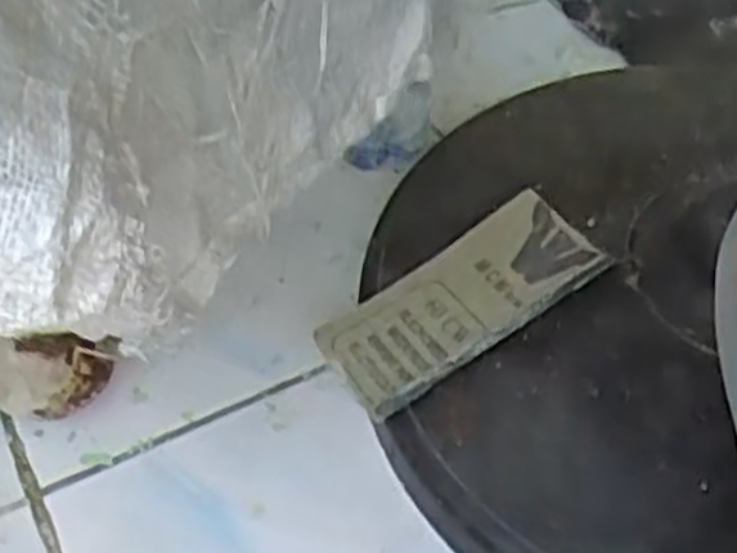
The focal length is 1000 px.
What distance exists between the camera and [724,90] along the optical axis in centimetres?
61.2

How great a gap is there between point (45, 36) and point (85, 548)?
25.5 cm

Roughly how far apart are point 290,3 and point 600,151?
22.7 centimetres

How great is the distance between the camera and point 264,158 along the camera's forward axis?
1.486 ft

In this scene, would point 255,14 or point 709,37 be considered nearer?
point 255,14

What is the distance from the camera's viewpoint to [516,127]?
0.589m

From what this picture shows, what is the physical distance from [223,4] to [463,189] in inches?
8.06

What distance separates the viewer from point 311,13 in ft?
1.389

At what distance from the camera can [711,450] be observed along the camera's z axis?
1.394 ft

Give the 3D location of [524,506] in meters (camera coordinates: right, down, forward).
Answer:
(0.066, 0.097, 0.424)

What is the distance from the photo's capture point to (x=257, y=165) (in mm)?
449

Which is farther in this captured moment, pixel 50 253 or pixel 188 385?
pixel 188 385

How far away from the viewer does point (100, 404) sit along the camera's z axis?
506 mm

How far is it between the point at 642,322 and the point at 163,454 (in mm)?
238

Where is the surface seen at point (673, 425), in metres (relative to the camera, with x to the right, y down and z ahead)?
(0.133, 0.065, 0.436)

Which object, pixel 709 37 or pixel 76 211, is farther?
pixel 709 37

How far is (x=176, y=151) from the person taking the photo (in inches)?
16.63

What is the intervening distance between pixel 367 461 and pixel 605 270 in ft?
0.479

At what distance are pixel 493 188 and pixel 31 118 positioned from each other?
336mm

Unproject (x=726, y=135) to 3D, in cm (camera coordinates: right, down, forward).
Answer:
(20.6, -8.1, 57.3)

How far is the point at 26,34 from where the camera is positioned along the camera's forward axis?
0.921ft

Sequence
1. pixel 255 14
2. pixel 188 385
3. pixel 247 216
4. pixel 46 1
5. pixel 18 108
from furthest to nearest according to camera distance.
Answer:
1. pixel 188 385
2. pixel 247 216
3. pixel 255 14
4. pixel 46 1
5. pixel 18 108

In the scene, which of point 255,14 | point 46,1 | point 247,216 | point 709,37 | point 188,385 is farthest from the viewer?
point 709,37
